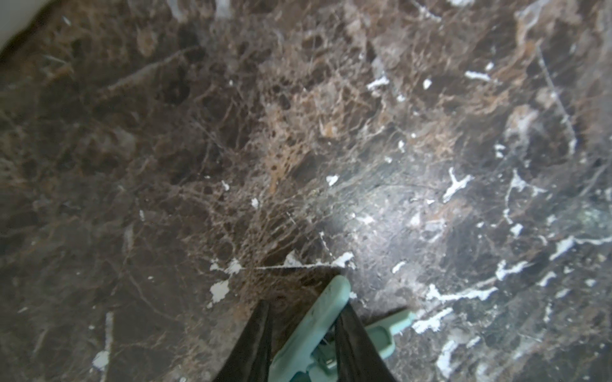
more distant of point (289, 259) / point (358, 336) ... point (289, 259)
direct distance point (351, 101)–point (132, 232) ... 0.104 metres
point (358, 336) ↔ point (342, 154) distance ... 0.062 metres
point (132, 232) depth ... 0.090 metres
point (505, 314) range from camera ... 0.104 metres
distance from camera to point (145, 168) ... 0.086 metres
